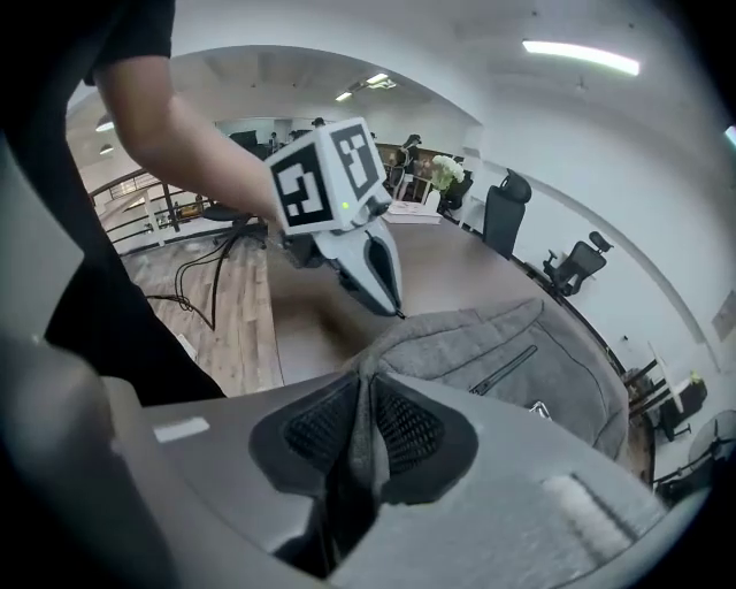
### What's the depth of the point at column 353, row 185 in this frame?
About 4.5 in

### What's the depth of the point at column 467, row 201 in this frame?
About 116.3 in

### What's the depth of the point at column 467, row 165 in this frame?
About 109.5 in

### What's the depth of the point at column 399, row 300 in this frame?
About 8.2 in

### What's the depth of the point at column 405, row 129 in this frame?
About 138.9 in

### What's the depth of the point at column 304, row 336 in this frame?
About 8.7 in

